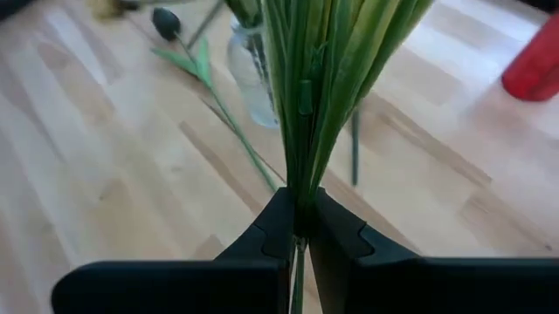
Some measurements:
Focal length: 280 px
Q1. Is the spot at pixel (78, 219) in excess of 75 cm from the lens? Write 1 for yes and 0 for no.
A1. 0

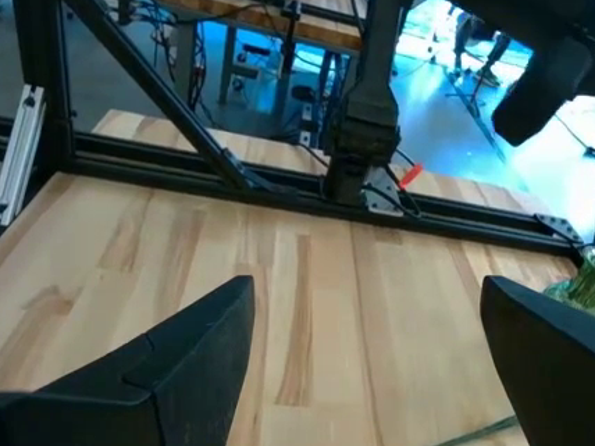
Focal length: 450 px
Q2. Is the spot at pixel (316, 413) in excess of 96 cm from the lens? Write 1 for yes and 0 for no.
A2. 0

